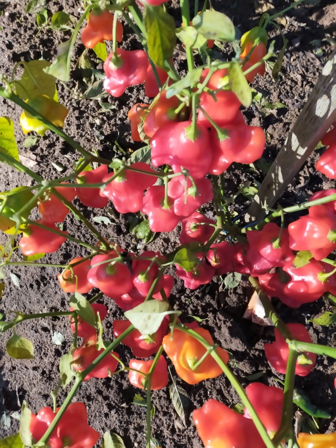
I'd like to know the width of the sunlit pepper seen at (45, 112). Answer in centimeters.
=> 4.2 centimeters.
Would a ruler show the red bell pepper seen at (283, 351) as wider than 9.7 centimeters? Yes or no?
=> No.
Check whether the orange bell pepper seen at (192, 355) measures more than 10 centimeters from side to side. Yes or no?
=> No.
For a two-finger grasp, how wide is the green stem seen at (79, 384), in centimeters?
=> 0.5 centimeters.
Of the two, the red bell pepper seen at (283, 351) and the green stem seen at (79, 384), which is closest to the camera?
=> The green stem.
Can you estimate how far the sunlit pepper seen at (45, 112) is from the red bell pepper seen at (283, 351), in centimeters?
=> 31.3 centimeters.
